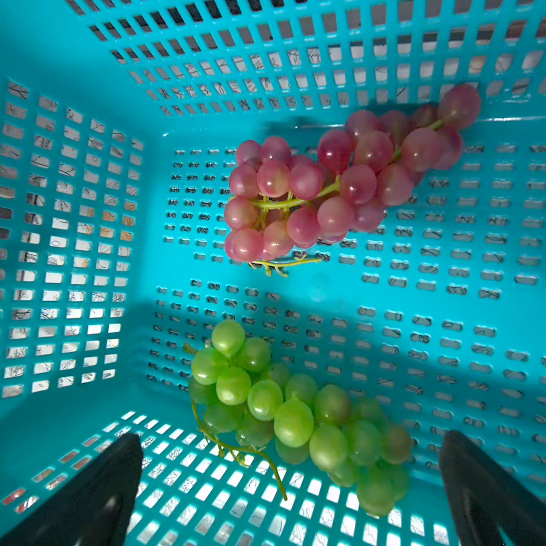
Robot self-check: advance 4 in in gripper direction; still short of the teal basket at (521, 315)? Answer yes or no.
No.
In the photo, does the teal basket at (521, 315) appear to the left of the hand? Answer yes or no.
No.
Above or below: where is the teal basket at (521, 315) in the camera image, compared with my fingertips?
Above.
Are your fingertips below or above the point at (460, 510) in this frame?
Above.
